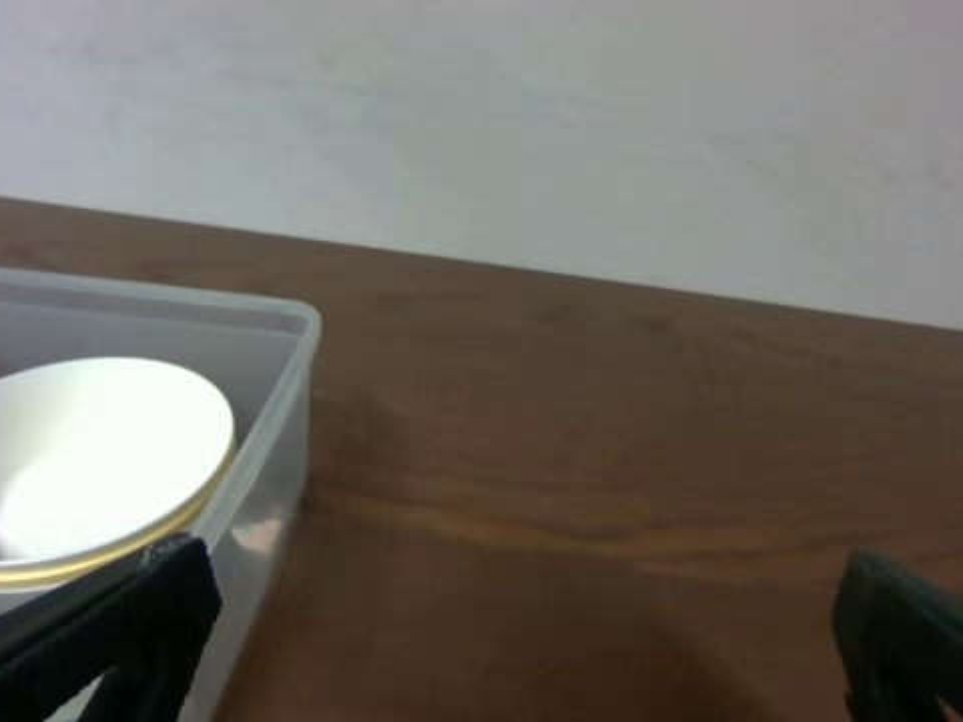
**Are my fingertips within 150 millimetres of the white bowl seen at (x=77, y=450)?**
Nope.

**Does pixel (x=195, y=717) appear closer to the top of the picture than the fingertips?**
Nope.

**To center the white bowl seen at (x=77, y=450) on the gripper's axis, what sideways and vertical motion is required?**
Left by 188 millimetres, down by 79 millimetres.

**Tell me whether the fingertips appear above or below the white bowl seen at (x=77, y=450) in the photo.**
Below.

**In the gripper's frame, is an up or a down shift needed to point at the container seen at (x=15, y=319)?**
Down.

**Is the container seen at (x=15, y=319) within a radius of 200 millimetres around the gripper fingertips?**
Nope.

